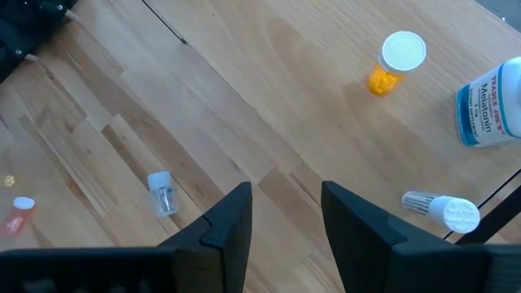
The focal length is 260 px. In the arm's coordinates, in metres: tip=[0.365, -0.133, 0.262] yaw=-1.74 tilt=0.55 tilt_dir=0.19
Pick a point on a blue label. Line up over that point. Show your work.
Blue label: pixel (492, 106)
Going straight down, the gripper lands at: (313, 188)
Error right in the image ≈ 0.120 m
Error up in the image ≈ 0.052 m
Image right, in the arm's axes = (cos(yaw), sin(yaw)) = (cos(-1.74), sin(-1.74)) = (-0.168, -0.986)
Image up, in the arm's axes = (-sin(yaw), cos(yaw)) = (0.986, -0.168)
Move = error right × image right + error up × image up = 0.120 × (-0.168, -0.986) + 0.052 × (0.986, -0.168) = (0.031, -0.127) m
New position = tip + move = (0.365, -0.133) + (0.031, -0.127) = (0.396, -0.260) m
Distance to move = √(0.031² + (-0.127)²) = 0.131 m
Lined up before moving (within 0.02 m)? 0.131 ≥ 0.02, so no
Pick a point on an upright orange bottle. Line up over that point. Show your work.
Upright orange bottle: pixel (391, 66)
Going straight down, the gripper lands at: (313, 188)
Error right in the image ≈ 0.058 m
Error up in the image ≈ 0.078 m
Image right, in the arm's axes = (cos(yaw), sin(yaw)) = (cos(-1.74), sin(-1.74)) = (-0.168, -0.986)
Image up, in the arm's axes = (-sin(yaw), cos(yaw)) = (0.986, -0.168)
Move = error right × image right + error up × image up = 0.058 × (-0.168, -0.986) + 0.078 × (0.986, -0.168) = (0.067, -0.070) m
New position = tip + move = (0.365, -0.133) + (0.067, -0.070) = (0.432, -0.203) m
Distance to move = √(0.067² + (-0.070)²) = 0.097 m
Lined up before moving (within 0.02 m)? 0.097 ≥ 0.02, so no
